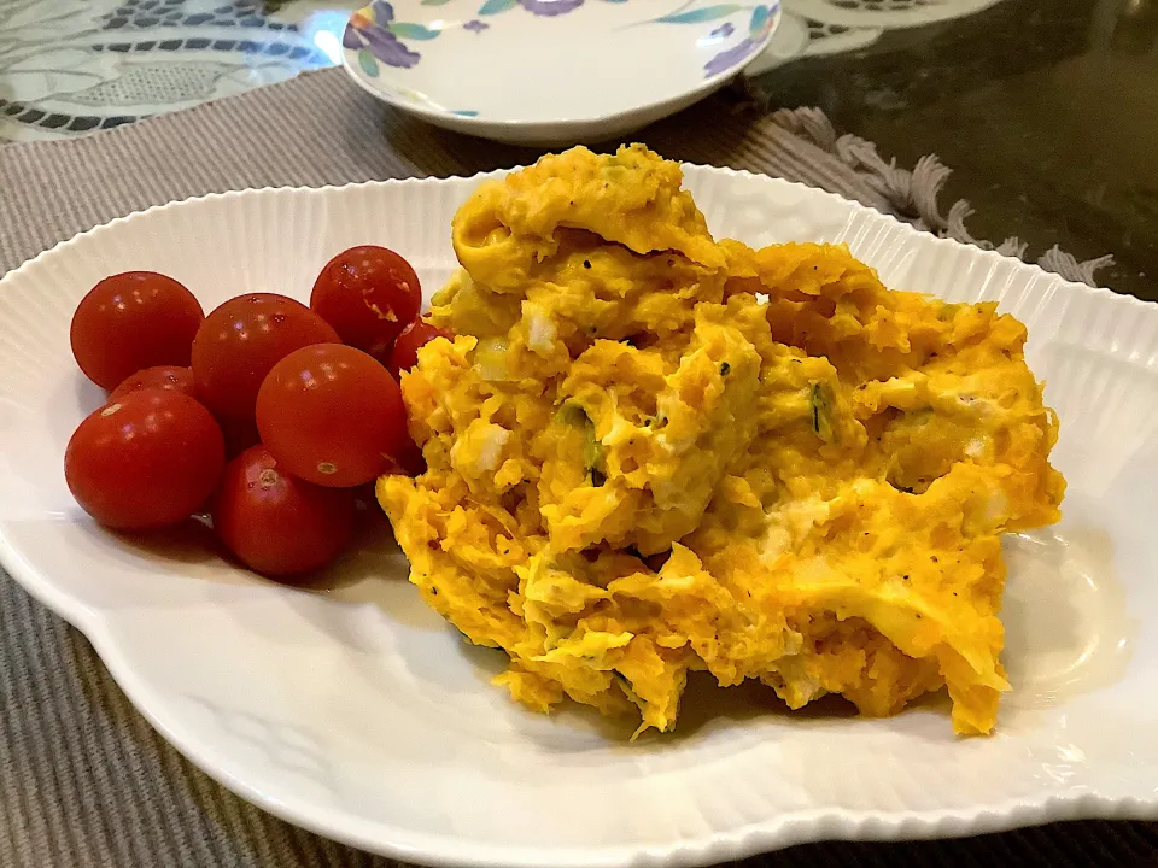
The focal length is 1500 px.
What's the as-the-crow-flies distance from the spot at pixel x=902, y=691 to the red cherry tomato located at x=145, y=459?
About 5.6 inches.
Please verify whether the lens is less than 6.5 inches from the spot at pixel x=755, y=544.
no
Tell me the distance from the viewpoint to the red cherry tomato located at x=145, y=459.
Roughly 10.8 inches from the viewpoint.
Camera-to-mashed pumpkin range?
The mashed pumpkin sits about 10.0 inches away.
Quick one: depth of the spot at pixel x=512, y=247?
About 10.3 inches from the camera.
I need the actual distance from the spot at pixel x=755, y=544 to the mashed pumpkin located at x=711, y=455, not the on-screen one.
It's about 0.7 inches.
